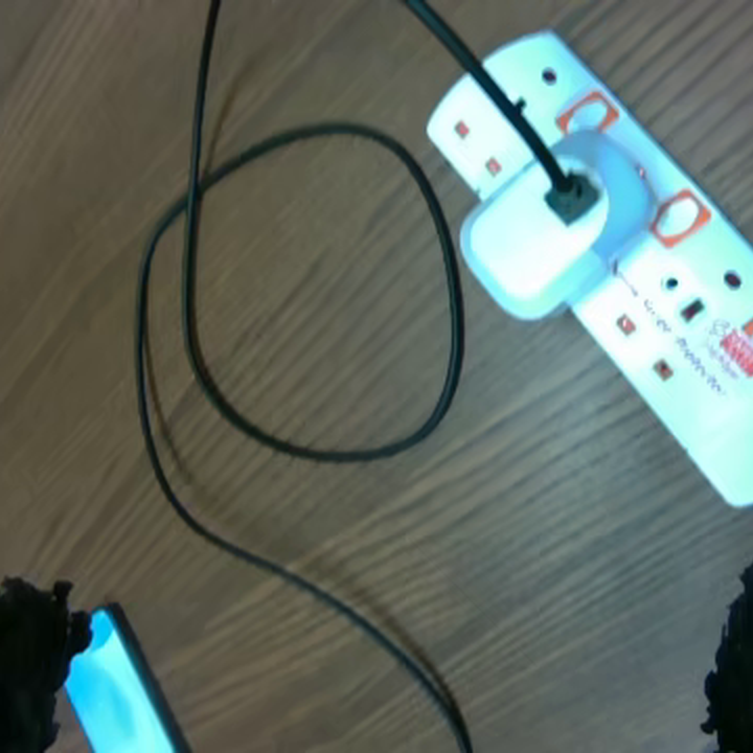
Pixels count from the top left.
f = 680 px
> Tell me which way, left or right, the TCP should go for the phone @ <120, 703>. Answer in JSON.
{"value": "left"}
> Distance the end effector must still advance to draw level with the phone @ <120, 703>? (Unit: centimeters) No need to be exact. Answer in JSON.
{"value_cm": 23}
